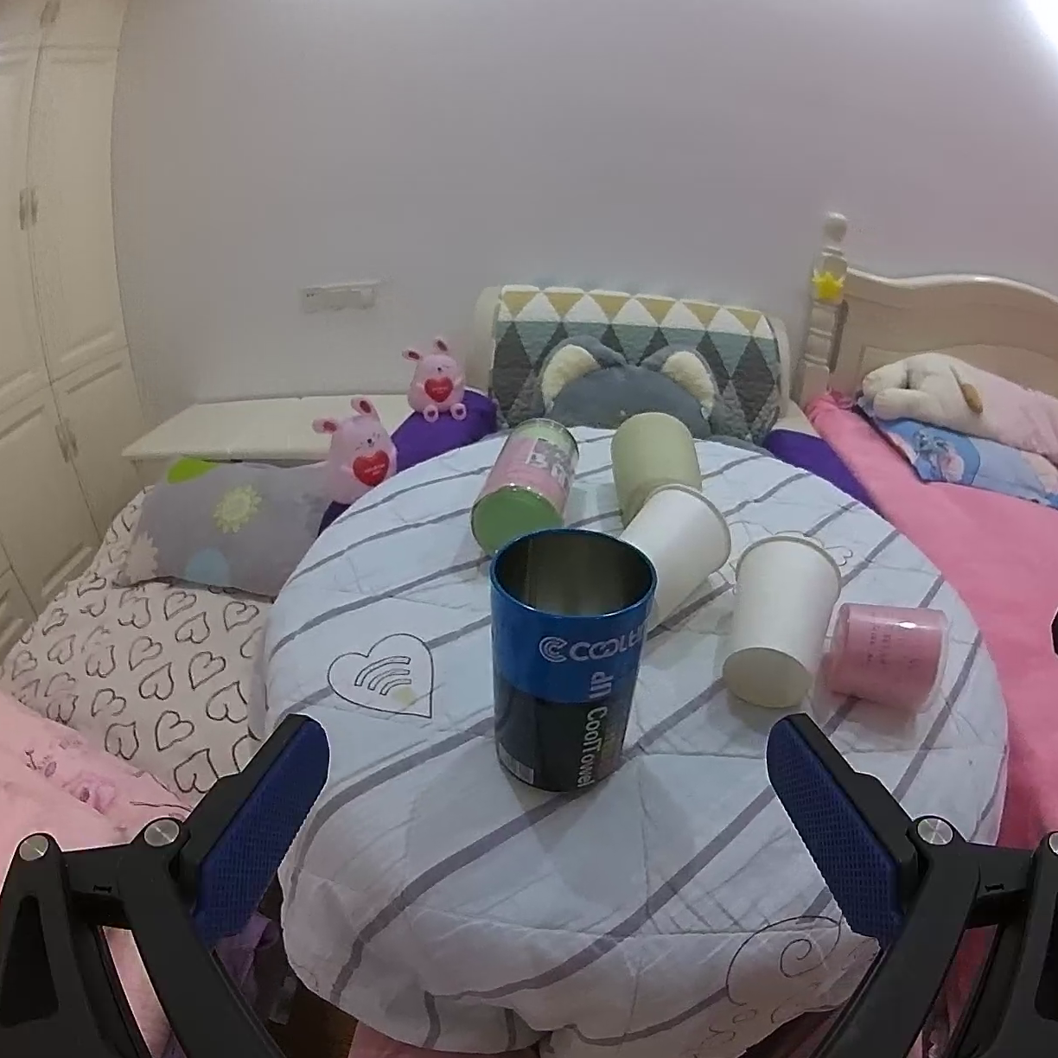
* **the blue can width across:** 58 millimetres
* **true distance the blue can located at (572,595) to the pink cup located at (884,653):** 185 millimetres
* **the pink cup located at (884,653) depth value:** 258 millimetres
* **depth reading for the blue can:** 245 millimetres
